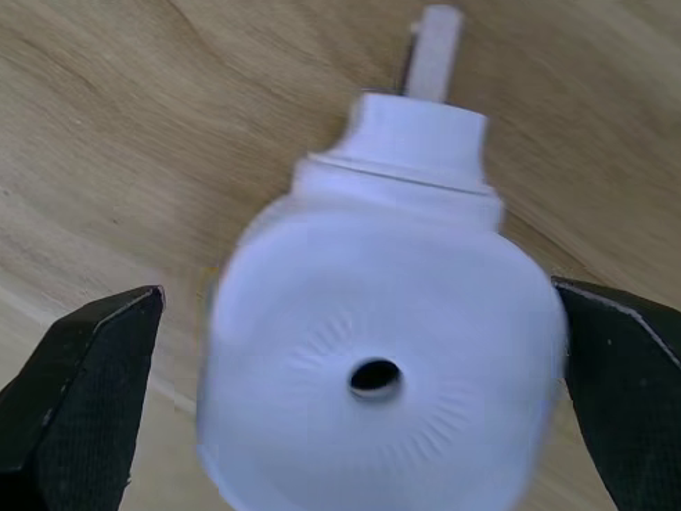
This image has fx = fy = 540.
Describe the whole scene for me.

A white plastic plug-in device with a round hole in its face lies on a light wood-grain surface, its metal prongs pointing toward the top of the image. Two dark gripper fingers come in from the left and right edges. The image is a bit blurry.

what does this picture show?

A white plug-in device on a wood-grain surface between two black gripper fingers.

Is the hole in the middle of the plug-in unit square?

No, it's round.

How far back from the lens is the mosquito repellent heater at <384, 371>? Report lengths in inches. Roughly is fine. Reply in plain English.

Looks like 3 in.

